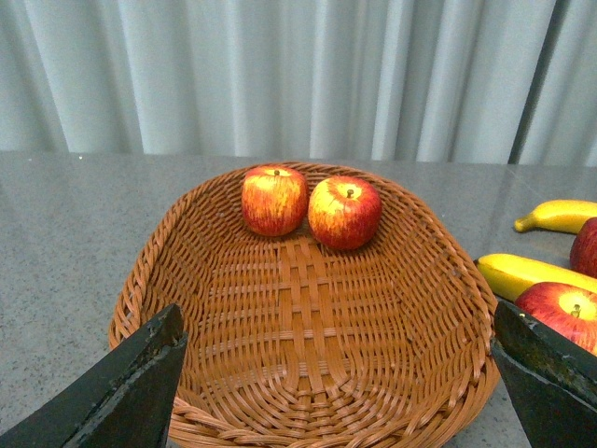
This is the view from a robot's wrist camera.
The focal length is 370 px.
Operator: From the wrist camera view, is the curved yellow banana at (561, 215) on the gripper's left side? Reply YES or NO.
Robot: NO
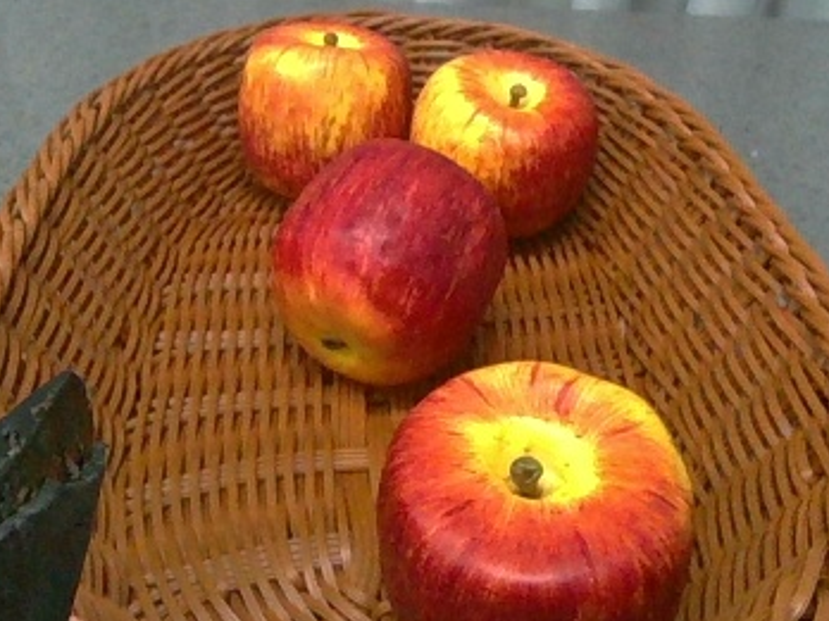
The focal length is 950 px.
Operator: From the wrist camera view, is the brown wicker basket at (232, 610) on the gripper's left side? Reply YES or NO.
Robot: YES
